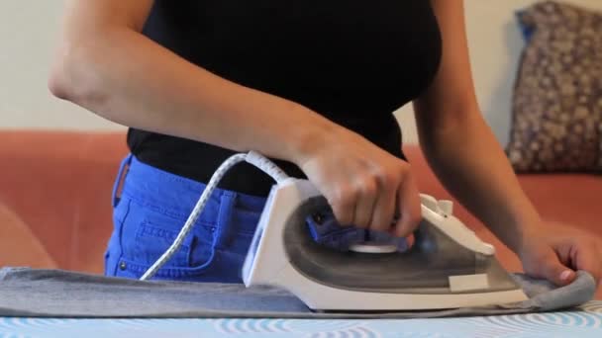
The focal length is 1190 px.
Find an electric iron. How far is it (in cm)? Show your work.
Position in the image: (363, 264)
Endpoints: (188, 222), (524, 294)
Size in the image = √((524 - 188)² + (294 - 222)²) = 344 px
True size ≈ 35.5 cm
Depth = focal length · true size / size in the image = 1190 · 35.5 / 344 = 122.8 cm
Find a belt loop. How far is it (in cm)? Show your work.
Position in the image: (120, 179)
Endpoints: (113, 207), (129, 153)
Size in the image = √((129 - 113)² + (207 - 153)²) = 56 px
True size ≈ 6.9 cm
Depth = focal length · true size / size in the image = 1190 · 6.9 / 56 = 146.6 cm
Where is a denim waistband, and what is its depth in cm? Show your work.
Position in the image: (175, 191)
Endpoints: (118, 179), (262, 209)
Size in the image = √((262 - 118)² + (209 - 179)²) = 147 px
True size ≈ 16.8 cm
Depth = focal length · true size / size in the image = 1190 · 16.8 / 147 = 136.0 cm
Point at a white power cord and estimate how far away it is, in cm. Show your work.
Position in the image: (209, 191)
Endpoints: (142, 278), (262, 155)
Size in the image = √((262 - 142)² + (278 - 155)²) = 172 px
True size ≈ 17.5 cm
Depth = focal length · true size / size in the image = 1190 · 17.5 / 172 = 121.1 cm
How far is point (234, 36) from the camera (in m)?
1.304
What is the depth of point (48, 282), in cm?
121.1
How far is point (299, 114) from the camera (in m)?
1.192
